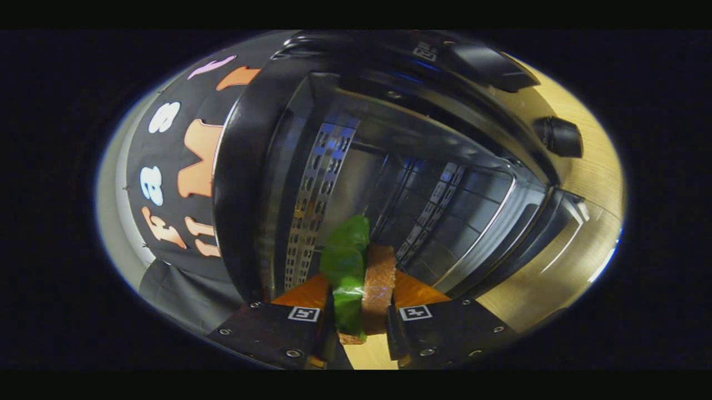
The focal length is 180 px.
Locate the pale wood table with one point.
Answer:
(589,183)

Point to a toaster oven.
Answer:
(356, 166)

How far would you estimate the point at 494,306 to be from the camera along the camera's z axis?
0.299 ft

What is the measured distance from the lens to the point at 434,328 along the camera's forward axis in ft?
0.179
